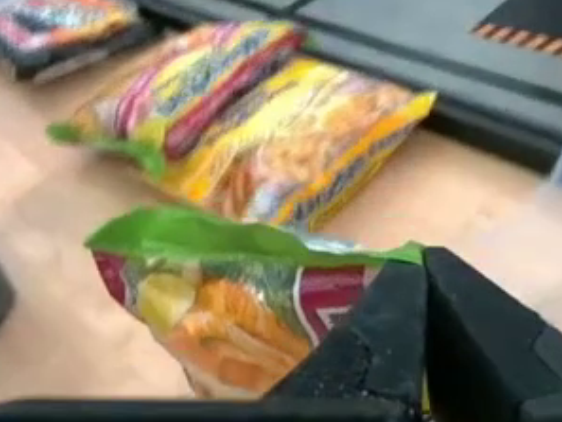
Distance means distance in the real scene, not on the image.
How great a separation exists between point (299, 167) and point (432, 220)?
0.07 m

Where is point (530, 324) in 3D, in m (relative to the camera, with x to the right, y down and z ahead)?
(0.030, 0.014, 0.072)

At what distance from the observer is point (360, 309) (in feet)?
0.26

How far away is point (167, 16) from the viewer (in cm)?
51.6

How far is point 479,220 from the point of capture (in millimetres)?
301

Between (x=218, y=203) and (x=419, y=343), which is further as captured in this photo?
(x=218, y=203)

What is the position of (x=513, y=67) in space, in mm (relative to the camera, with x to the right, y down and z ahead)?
(724, -446, 1811)

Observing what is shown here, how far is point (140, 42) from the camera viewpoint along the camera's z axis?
0.52m

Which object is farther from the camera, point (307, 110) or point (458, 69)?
point (458, 69)

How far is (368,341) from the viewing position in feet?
0.23

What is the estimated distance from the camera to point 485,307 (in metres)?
0.08

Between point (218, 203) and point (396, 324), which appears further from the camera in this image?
point (218, 203)

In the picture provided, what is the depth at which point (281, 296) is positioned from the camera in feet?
0.41

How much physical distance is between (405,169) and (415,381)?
0.29 metres

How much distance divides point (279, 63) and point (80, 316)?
0.622 ft

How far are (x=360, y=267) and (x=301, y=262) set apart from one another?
0.048 feet

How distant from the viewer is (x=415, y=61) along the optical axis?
6.411 ft
